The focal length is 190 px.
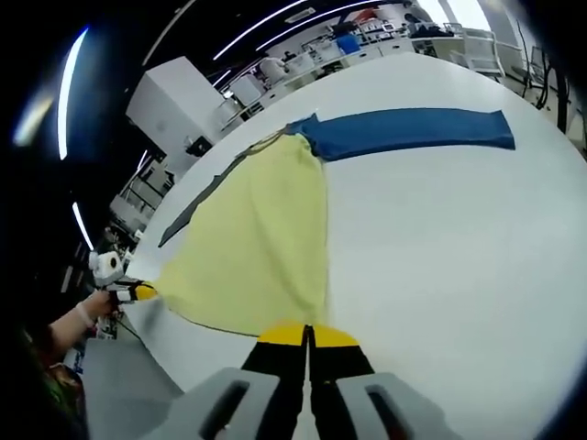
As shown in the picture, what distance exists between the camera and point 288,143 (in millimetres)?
348

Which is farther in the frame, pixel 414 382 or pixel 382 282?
pixel 382 282

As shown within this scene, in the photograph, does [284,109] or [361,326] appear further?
[284,109]

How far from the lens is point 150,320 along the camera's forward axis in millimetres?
306

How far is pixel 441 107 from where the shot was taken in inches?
7.15

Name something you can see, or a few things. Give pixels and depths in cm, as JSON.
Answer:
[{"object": "blue sleeve", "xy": [408, 133], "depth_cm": 18.8}]

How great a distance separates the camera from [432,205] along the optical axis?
0.129m

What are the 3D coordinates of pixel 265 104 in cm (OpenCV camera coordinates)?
(-48.6, -162.1, 199.8)

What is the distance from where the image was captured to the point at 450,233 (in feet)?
0.360

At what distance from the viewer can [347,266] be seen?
5.71 inches

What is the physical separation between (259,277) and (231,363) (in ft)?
0.309

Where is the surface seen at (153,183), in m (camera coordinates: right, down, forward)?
(-4.871, -1.626, 4.698)

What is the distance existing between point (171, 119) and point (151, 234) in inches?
95.79

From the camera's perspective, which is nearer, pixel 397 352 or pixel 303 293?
pixel 397 352

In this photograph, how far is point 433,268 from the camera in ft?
0.348

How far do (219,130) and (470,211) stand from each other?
10.614 ft

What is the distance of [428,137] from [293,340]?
234 millimetres

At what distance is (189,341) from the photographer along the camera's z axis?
19.5 cm
